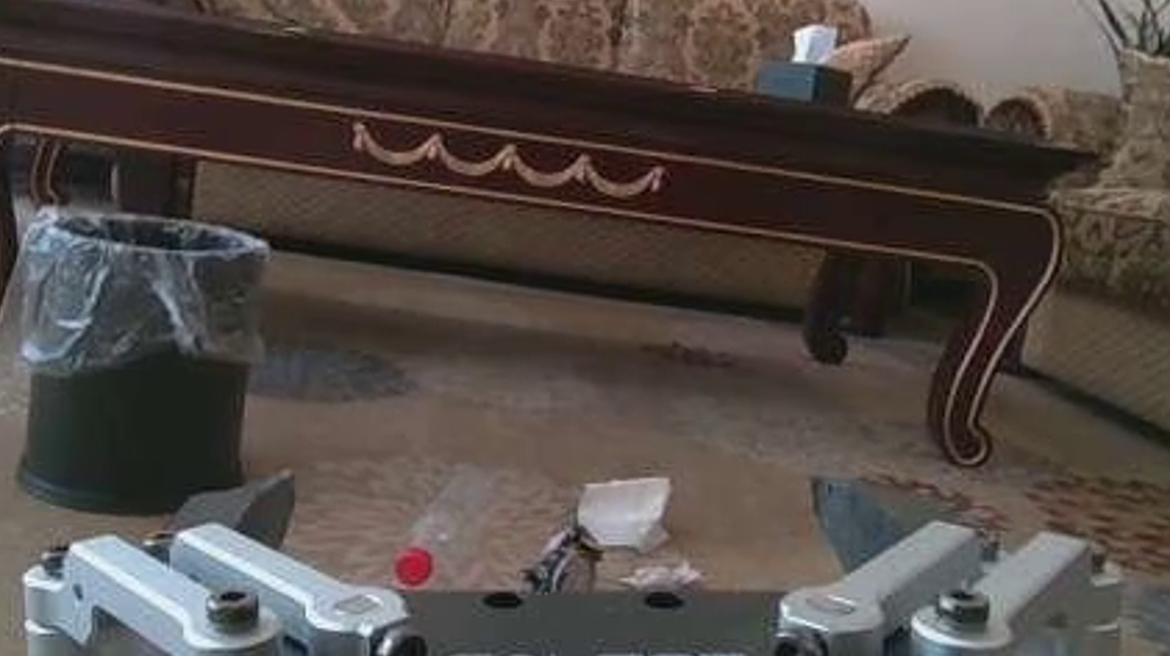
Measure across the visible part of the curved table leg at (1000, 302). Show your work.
Physical size ~ 38.7 cm
Edge pixels: (948, 454), (1032, 213)
Size in the image = sqrt((1032 - 948)**2 + (454 - 213)**2) = 255 px
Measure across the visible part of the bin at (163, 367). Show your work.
Physical size ~ 21.3 cm
Edge pixels: (23, 356), (248, 374)
Size in the image = sqrt((248 - 23)**2 + (374 - 356)**2) = 226 px
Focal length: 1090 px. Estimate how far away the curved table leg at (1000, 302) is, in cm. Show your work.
Distance = focal length * physical size / size in the image = 1090 * 38.7 / 255 = 165.4 cm
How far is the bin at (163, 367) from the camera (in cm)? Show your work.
Distance = focal length * physical size / size in the image = 1090 * 21.3 / 226 = 102.7 cm
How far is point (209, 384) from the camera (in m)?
1.072
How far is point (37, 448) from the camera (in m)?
1.059
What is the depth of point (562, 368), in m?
1.928
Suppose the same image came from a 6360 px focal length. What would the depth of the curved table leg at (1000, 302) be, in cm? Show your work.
Distance = focal length * physical size / size in the image = 6360 * 38.7 / 255 = 965.2 cm
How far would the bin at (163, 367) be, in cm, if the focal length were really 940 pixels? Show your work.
Distance = focal length * physical size / size in the image = 940 * 21.3 / 226 = 88.6 cm
